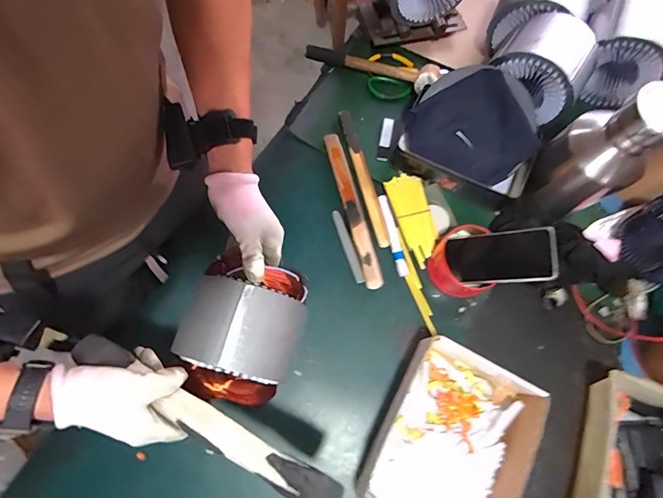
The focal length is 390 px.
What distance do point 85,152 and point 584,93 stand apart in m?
0.83

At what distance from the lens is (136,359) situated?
42.5 cm

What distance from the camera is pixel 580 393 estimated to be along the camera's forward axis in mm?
613

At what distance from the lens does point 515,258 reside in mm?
669

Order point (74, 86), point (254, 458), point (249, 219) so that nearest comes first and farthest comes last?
point (74, 86) < point (254, 458) < point (249, 219)

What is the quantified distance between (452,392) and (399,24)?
65.8 cm

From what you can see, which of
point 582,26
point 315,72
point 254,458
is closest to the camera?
point 254,458

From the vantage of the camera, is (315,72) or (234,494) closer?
(234,494)

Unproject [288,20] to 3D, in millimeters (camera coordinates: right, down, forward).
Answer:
(-218, -1162, 1977)

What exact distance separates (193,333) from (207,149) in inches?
8.59

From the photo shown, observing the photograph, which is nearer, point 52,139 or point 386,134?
point 52,139

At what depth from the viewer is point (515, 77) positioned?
0.64 m

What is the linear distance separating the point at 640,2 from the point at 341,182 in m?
0.60

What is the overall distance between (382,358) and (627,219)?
48.1cm

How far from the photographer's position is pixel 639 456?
56.9 centimetres

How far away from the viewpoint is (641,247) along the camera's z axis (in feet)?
2.02

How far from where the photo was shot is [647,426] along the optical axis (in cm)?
59.0

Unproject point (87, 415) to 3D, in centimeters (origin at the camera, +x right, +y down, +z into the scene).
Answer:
(-23.3, 15.9, 37.0)

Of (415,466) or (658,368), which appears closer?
(415,466)

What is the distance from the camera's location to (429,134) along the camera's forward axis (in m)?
0.64

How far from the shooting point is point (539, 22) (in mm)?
631

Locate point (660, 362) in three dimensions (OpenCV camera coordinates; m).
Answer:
(0.547, 0.188, 0.643)

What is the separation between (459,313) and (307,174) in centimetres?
35.5
